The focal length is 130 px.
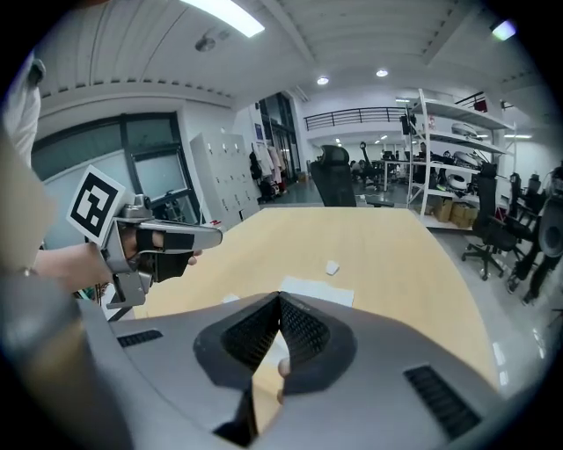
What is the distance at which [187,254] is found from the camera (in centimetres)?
16.0

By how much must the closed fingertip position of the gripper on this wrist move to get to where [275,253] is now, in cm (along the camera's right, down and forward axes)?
(-1.0, 3.6, 35.8)

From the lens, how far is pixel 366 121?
367.4 centimetres

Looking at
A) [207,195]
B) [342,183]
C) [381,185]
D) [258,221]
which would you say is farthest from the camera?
[381,185]

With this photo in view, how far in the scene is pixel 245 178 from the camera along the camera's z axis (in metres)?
2.299

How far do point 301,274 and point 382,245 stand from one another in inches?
11.49

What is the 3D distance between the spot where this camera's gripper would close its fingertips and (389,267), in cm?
35.7

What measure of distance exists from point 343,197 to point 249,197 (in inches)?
71.42

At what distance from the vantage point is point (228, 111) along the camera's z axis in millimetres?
2125

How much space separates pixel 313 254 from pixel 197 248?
346mm

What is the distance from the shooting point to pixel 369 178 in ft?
9.904

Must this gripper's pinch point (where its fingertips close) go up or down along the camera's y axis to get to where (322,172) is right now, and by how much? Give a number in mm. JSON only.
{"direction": "up", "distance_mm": 466}

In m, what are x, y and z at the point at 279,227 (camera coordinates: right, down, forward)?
(-0.007, -0.006, 0.664)

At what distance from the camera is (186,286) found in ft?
1.217

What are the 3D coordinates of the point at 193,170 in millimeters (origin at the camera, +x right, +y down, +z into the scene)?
(-1408, -953, 1838)

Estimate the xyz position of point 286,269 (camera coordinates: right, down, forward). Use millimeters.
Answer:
(17, 120, 380)

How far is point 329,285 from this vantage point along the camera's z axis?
0.976 ft

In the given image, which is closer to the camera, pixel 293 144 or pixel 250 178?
pixel 250 178

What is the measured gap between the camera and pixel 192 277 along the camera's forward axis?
0.409 meters

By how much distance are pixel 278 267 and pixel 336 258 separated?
0.178 m

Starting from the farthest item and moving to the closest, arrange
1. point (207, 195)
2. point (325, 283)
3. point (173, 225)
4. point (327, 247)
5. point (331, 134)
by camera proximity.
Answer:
point (331, 134) > point (207, 195) > point (327, 247) > point (325, 283) > point (173, 225)

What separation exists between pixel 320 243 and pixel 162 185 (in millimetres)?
2459

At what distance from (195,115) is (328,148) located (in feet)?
7.574

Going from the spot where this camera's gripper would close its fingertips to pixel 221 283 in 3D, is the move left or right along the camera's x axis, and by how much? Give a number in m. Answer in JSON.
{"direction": "left", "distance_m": 0.173}

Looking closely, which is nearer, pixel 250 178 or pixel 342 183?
pixel 342 183

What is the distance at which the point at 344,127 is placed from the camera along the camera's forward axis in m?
4.042

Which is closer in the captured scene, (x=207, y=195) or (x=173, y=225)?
(x=173, y=225)
